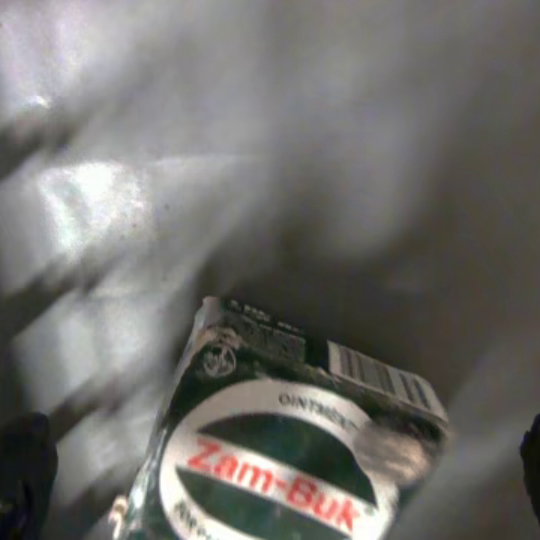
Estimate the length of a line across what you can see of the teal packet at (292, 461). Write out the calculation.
Physical span ≈ 5.7 cm
Endpoints: (161, 413), (404, 503)
Span in pixels = √((404 − 161)² + (503 − 413)²) = 259 px
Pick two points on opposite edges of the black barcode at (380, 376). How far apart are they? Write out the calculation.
Physical span ≈ 3.0 cm
Endpoints: (330, 356), (437, 399)
Span in pixels = √((437 − 330)² + (399 − 356)²) = 115 px
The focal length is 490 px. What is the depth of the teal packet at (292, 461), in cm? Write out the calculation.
Distance from the camera = focal length × physical span ÷ span in pixels = 490 × 5.7 ÷ 259 = 10.8 cm
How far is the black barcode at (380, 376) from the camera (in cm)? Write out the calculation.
Distance from the camera = focal length × physical span ÷ span in pixels = 490 × 3.0 ÷ 115 = 12.8 cm
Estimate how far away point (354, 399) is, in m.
0.108
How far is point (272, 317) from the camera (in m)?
0.131
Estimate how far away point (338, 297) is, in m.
0.132
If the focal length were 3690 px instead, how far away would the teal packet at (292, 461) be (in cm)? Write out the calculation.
Distance from the camera = focal length × physical span ÷ span in pixels = 3690 × 5.7 ÷ 259 = 81.2 cm
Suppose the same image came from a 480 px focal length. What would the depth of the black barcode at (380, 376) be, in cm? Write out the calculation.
Distance from the camera = focal length × physical span ÷ span in pixels = 480 × 3.0 ÷ 115 = 12.5 cm
